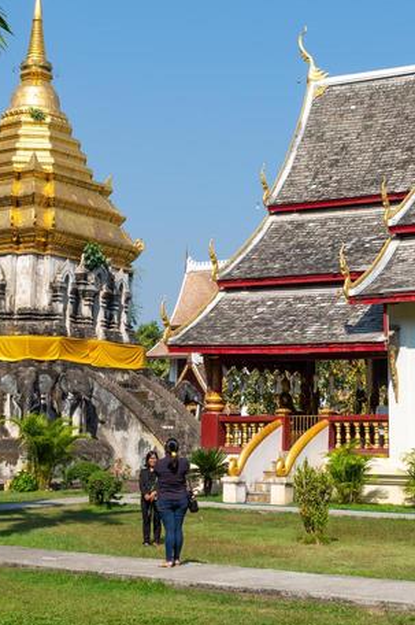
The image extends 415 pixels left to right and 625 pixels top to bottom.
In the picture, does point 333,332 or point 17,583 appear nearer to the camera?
point 17,583

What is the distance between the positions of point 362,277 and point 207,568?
10.5 meters

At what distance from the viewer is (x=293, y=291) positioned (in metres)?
24.8

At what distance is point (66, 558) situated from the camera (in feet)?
41.2

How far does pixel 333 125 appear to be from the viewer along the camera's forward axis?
1111 inches

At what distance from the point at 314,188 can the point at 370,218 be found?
204 cm

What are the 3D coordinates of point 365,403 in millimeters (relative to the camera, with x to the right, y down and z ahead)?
(3752, 2158, 25828)

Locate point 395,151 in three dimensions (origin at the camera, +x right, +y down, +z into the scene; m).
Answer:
(4.63, -3.97, 26.33)

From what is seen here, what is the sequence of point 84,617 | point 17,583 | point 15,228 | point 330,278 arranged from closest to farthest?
point 84,617 < point 17,583 < point 330,278 < point 15,228

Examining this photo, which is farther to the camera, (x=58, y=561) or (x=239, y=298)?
(x=239, y=298)

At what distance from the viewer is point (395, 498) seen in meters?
20.9

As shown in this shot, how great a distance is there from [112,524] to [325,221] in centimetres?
1160

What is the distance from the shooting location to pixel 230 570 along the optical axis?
11747 millimetres

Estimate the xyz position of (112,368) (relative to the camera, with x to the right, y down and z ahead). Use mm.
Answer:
(-2827, 1644, 33038)

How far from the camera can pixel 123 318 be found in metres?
34.6

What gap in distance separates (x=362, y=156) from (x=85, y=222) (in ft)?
34.2

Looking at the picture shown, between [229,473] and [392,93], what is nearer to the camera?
[229,473]

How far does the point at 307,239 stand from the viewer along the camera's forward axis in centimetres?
2589

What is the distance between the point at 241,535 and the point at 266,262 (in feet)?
36.3

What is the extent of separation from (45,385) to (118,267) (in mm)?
5734

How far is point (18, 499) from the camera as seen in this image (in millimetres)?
21925

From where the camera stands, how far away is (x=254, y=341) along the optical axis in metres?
23.3

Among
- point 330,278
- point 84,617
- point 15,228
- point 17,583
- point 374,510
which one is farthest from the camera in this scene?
point 15,228
